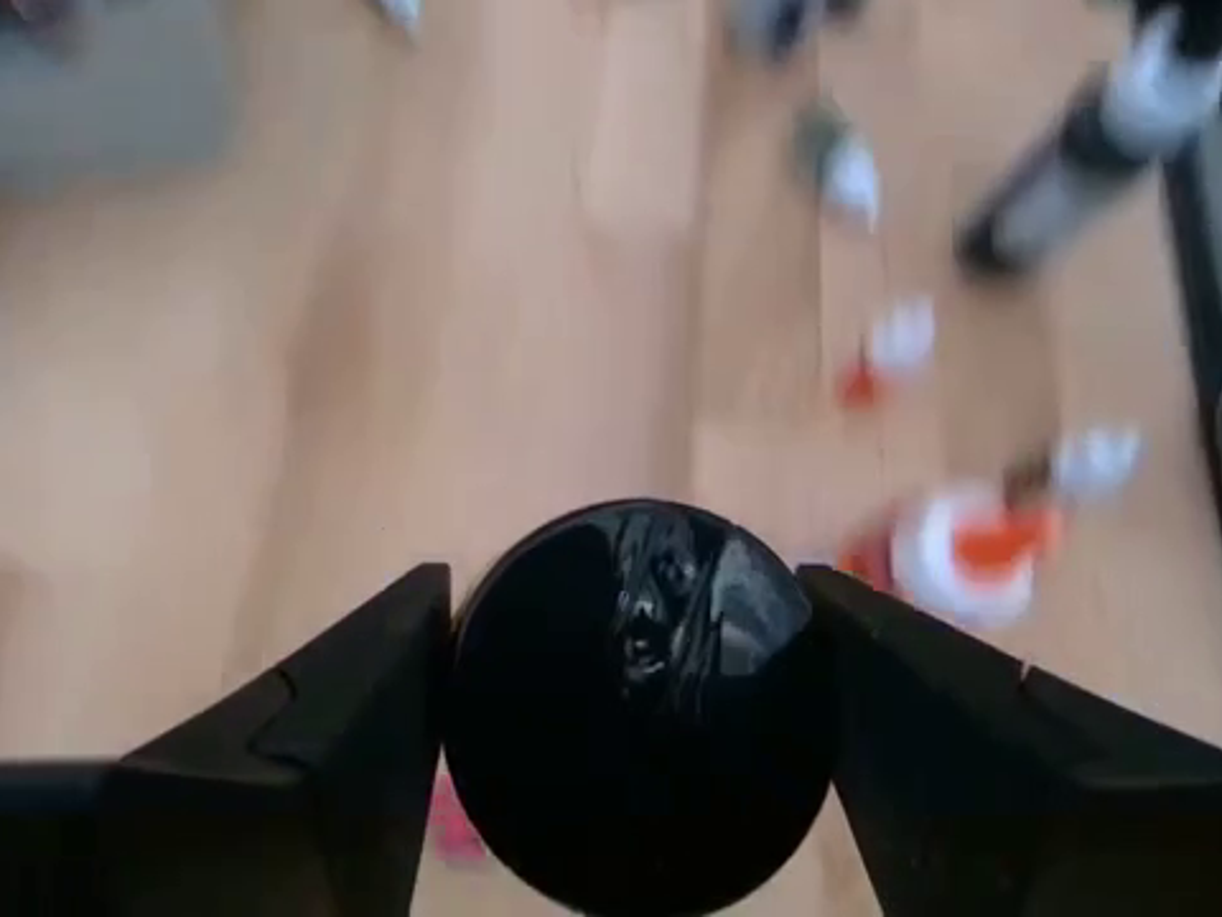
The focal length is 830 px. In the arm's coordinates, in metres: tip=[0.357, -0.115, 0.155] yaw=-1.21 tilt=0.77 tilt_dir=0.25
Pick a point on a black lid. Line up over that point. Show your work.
Black lid: pixel (637, 673)
Where the gripper would land: (630, 609)
Gap right in the image: about -0.002 m
Gap up in the image: about -0.011 m
Image right, in the arm's axes = (cos(yaw), sin(yaw)) = (cos(-1.21), sin(-1.21)) = (0.353, -0.936)
Image up, in the arm's axes = (-sin(yaw), cos(yaw)) = (0.936, 0.353)
Move = gap right * image right + gap up * image up = -0.002 * (0.353, -0.936) + (-0.011) * (0.936, 0.353) = (-0.011, -0.002) m
Goal = tip + move = (0.357, -0.115) + (-0.011, -0.002) = (0.346, -0.117) m
Distance to move = sqrt((-0.011)^2 + (-0.002)^2) = 0.011 m
Lined up to begin with (within 0.02 m)? 0.011 < 0.02, so yes
